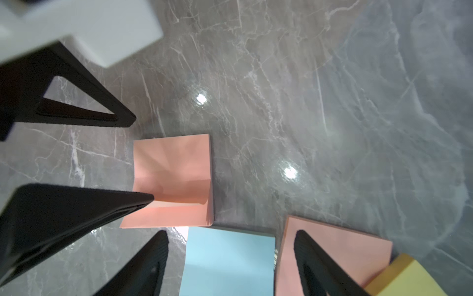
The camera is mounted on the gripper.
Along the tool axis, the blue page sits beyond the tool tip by 1.9 centimeters.
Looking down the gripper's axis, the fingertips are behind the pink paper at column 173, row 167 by 6.9 centimeters.
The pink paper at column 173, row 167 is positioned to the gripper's left.
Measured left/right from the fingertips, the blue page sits 0.3 centimeters left.
